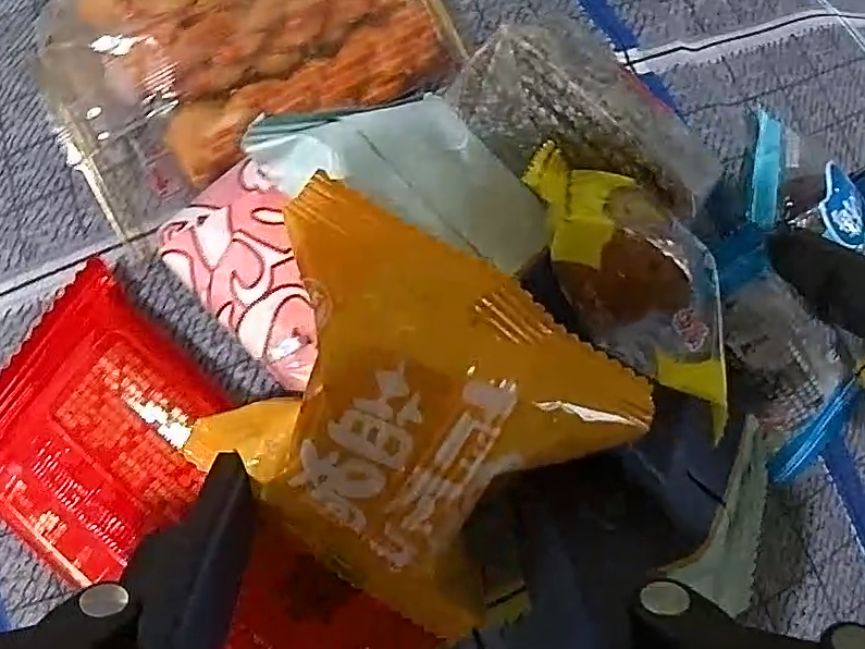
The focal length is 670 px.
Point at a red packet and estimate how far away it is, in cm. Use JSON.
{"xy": [71, 442], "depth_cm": 12.6}
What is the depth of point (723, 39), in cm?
18.6
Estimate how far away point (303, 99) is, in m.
0.148
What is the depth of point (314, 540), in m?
0.105
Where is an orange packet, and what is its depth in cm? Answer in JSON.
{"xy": [445, 383], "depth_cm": 9.3}
